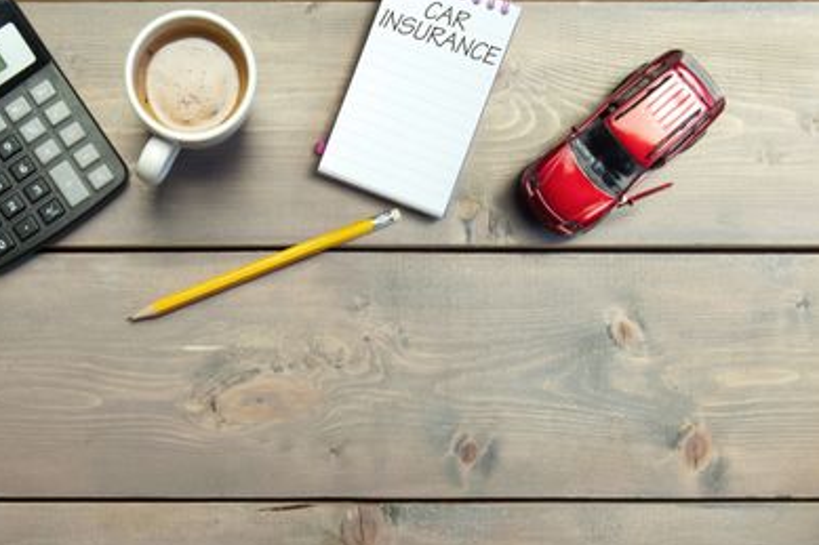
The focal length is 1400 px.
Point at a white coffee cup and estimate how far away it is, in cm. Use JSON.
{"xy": [152, 118], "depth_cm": 84.5}
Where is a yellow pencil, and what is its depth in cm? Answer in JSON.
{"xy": [266, 266], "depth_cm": 90.0}
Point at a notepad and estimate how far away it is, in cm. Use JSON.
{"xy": [420, 89], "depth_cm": 90.4}
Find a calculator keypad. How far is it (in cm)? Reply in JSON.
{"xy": [24, 169], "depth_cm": 89.2}
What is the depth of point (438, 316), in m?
0.912
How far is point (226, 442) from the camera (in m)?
0.913
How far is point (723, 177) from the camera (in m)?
0.912
